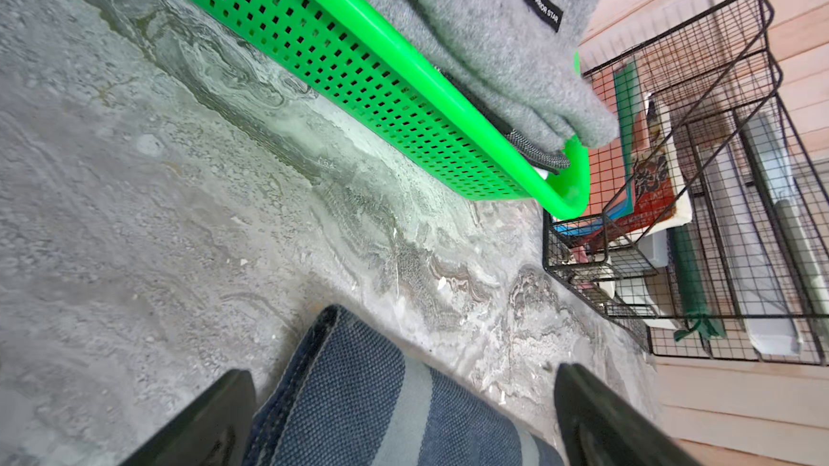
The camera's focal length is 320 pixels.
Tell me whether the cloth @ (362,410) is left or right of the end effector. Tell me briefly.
Relative to the end effector, the cloth @ (362,410) falls on the left.
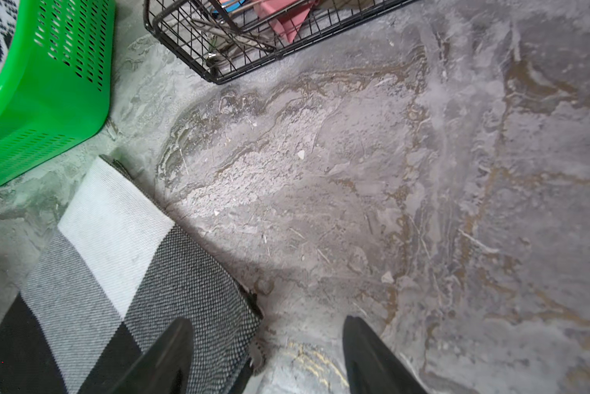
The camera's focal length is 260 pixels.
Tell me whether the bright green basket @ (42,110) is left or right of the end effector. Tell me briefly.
Relative to the end effector, the bright green basket @ (42,110) falls on the left.
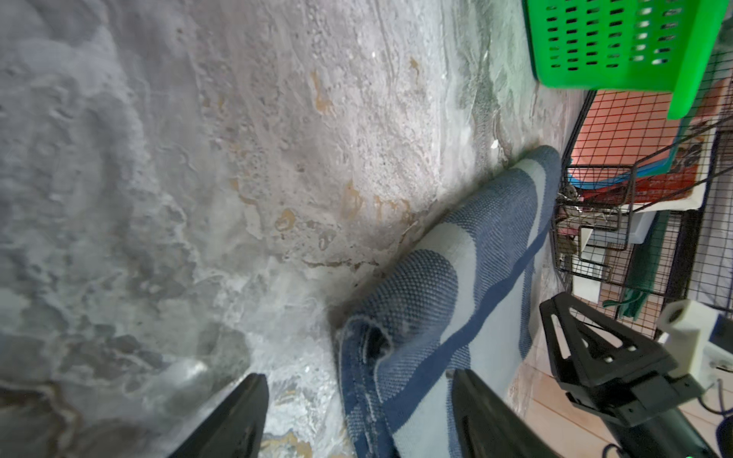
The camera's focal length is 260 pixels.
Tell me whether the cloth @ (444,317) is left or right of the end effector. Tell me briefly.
Relative to the end effector, the cloth @ (444,317) falls on the right.
